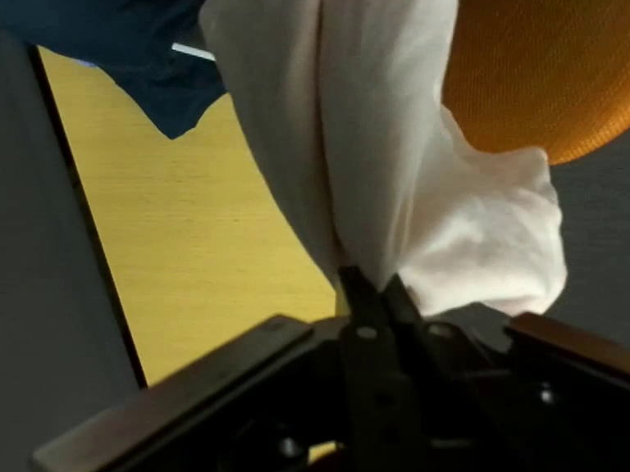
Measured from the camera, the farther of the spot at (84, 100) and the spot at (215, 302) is the spot at (215, 302).
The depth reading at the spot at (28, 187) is 29 inches.
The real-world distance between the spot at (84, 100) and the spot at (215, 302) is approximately 13 inches.
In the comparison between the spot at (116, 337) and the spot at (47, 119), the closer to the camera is the spot at (47, 119).
